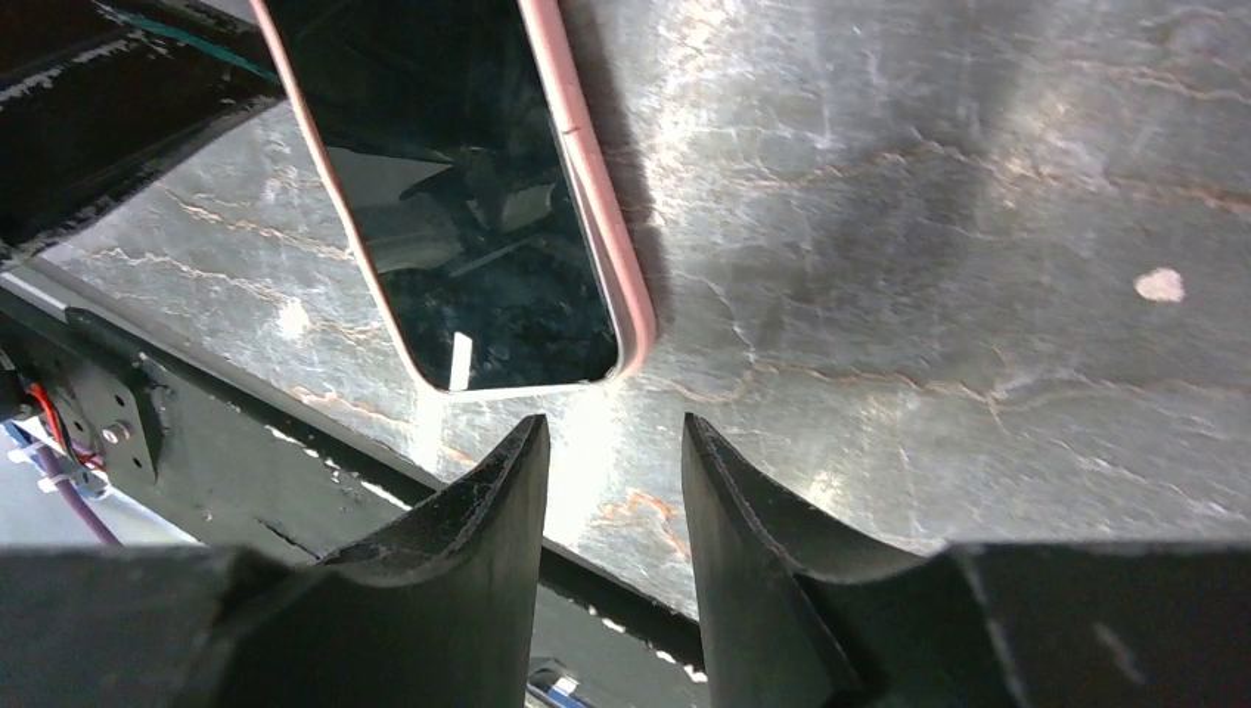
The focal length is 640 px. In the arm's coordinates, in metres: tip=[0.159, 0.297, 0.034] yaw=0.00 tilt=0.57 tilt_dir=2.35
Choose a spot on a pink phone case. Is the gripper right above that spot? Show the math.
Pink phone case: at (632, 313)
Spot straight below the gripper: (655, 378)
Gap right in the image ≈ -0.002 m
Gap up in the image ≈ 0.023 m
Image right, in the arm's axes = (cos(yaw), sin(yaw)) = (cos(0.00), sin(0.00)) = (1.000, 0.000)
Image up, in the arm's axes = (-sin(yaw), cos(yaw)) = (0.000, 1.000)
Move = gap right × image right + gap up × image up = -0.002 × (1.000, 0.000) + 0.023 × (0.000, 1.000) = (-0.002, 0.023) m
Goal = tip + move = (0.159, 0.297) + (-0.002, 0.023) = (0.157, 0.320) m
Length of the move = √((-0.002)² + 0.023²) = 0.023 m
Lined up (within 0.02 m)? 0.023 ≥ 0.02, so no
